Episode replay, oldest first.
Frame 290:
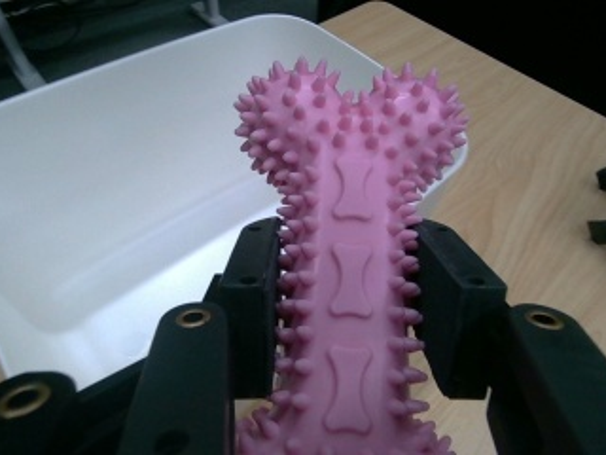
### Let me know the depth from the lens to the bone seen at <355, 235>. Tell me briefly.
Close to 3.5in.

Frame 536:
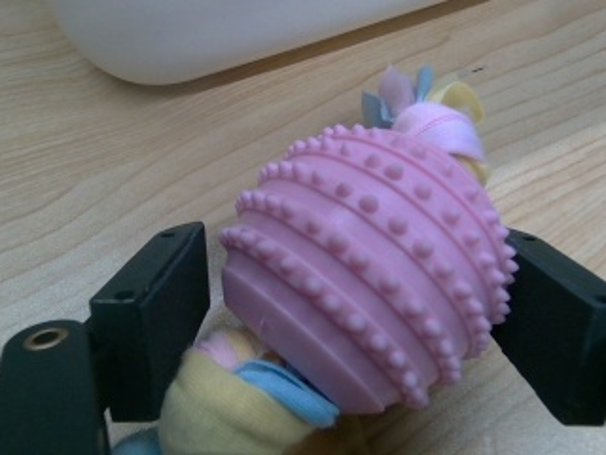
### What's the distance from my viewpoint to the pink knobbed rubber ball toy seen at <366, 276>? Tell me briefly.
Around 2.2in.

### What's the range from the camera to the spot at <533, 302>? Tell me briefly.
Looks like 3.0in.

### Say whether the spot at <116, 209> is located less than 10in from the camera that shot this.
yep

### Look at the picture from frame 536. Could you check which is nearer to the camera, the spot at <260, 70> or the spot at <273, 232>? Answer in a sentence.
It looks like the spot at <273, 232> is nearer.

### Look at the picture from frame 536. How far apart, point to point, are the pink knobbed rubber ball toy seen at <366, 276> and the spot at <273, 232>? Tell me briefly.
0.6in or so.

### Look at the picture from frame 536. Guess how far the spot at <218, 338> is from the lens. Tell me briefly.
2.5in from the camera.

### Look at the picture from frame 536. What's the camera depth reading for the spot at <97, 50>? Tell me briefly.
Close to 5.0in.

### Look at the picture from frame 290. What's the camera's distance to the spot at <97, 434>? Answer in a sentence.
Its depth is about 2.4in.

